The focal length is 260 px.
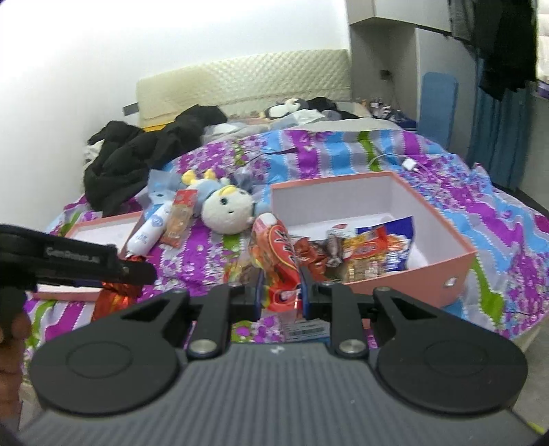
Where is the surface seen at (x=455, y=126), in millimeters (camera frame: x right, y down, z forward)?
(1627, -791, 1824)

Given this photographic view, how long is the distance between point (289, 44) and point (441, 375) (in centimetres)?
232.1

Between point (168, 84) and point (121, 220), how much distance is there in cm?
159.5

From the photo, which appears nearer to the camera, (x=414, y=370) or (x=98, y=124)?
(x=414, y=370)

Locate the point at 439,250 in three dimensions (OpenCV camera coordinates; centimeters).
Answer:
(30.6, 7.3, 41.1)

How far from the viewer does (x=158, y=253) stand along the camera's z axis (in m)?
0.60

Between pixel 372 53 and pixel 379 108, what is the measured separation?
1.725ft

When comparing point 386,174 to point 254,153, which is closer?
point 386,174

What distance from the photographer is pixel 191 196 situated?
0.64 m

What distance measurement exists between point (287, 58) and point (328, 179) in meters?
1.71

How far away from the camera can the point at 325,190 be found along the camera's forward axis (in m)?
0.61

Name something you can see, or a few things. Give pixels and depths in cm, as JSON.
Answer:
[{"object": "orange-red snack packet", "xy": [278, 254], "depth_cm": 13.4}, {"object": "pink box", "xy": [412, 274], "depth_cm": 30.3}]

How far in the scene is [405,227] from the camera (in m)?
0.42

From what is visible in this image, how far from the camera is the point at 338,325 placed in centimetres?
6.7

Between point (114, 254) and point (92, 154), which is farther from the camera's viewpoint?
point (92, 154)

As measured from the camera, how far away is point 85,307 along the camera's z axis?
0.43 m

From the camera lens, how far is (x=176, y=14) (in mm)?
1569

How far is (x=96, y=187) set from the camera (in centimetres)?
81.5
